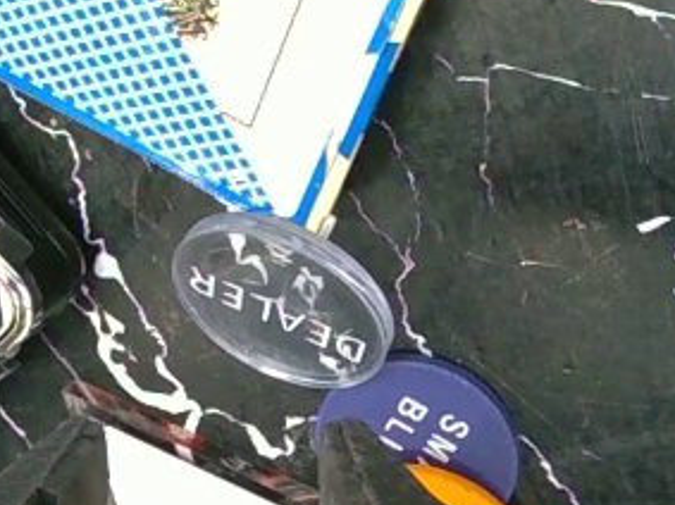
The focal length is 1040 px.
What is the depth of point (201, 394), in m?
0.26
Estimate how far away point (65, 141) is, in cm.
24.2
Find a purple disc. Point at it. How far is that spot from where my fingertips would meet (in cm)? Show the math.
Where the fingertips would meet: pixel (204, 440), depth ≈ 14.9 cm
Purple disc: pixel (430, 408), depth ≈ 23.1 cm
Ahead = object depth - fingertip depth = 23.1 - 14.9 = 8.2 cm
Right of the fingertips ≈ 4.6 cm
Down from the fingertips ≈ 0.3 cm
Total distance = √(ahead² + right² + down²) = √(8.2² + 4.6² + 0.3²) = 9.4 cm
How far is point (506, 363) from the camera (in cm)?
22.4
